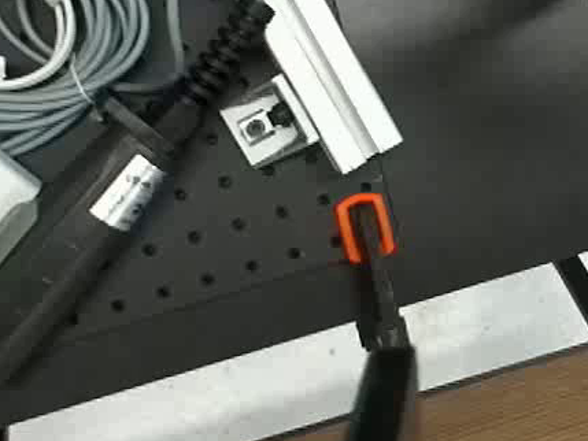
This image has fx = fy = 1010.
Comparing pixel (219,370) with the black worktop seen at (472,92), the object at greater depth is pixel (219,370).
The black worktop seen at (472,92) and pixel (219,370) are 751 millimeters apart.
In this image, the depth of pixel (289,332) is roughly 620 millimeters.
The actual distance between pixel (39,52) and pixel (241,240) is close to 144 millimeters.
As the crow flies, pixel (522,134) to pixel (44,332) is 295 millimeters.
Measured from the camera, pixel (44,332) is 578 millimeters away.
